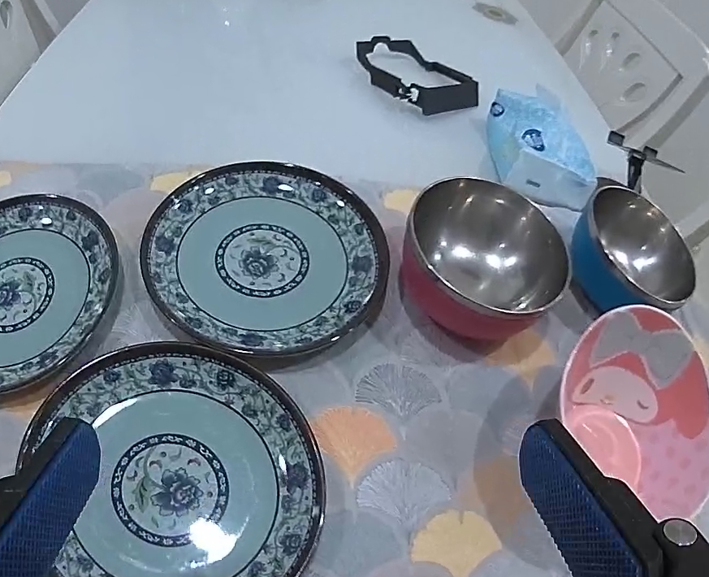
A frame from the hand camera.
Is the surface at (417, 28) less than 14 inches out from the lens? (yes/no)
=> No.
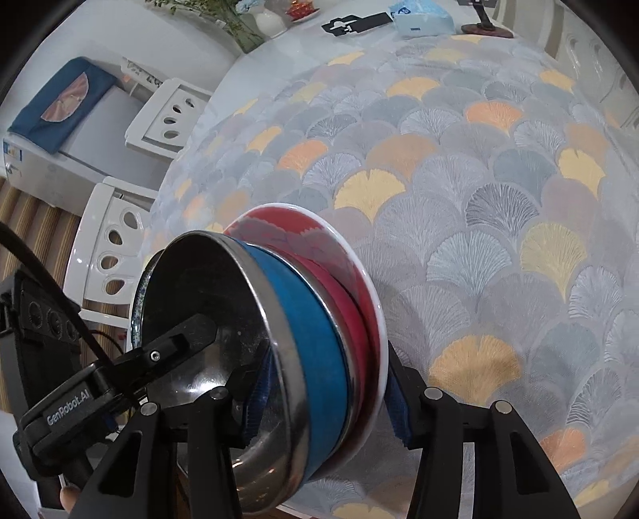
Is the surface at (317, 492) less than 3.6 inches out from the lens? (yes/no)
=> No.
